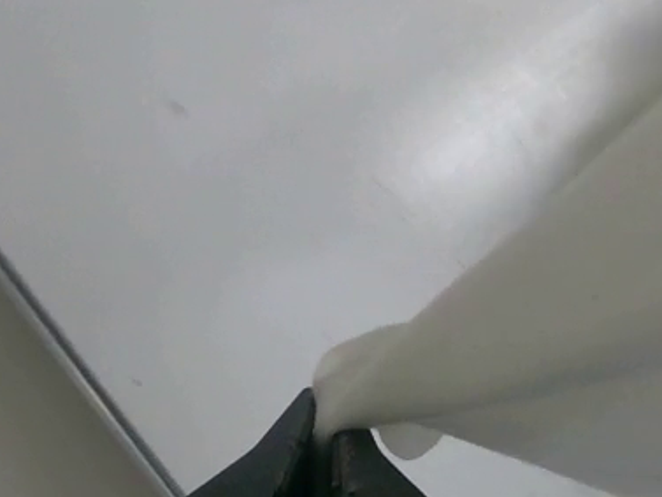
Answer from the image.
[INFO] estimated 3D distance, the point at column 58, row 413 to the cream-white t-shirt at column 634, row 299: 0.337m
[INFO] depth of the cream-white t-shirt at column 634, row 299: 0.231m
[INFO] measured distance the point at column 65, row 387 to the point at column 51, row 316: 0.055m
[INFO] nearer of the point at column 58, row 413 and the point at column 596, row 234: the point at column 596, row 234
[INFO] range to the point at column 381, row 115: 0.253m
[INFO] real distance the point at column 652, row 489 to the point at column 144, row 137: 0.252m
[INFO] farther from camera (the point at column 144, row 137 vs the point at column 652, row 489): the point at column 144, row 137
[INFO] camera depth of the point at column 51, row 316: 0.380m
